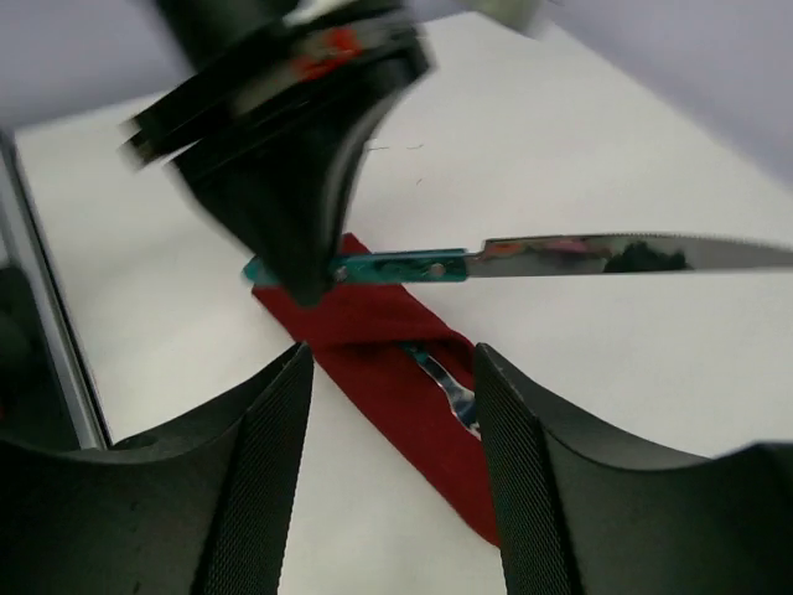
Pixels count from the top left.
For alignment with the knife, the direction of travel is right.
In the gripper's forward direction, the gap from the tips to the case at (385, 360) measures 11 cm.
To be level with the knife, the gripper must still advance 3 cm.
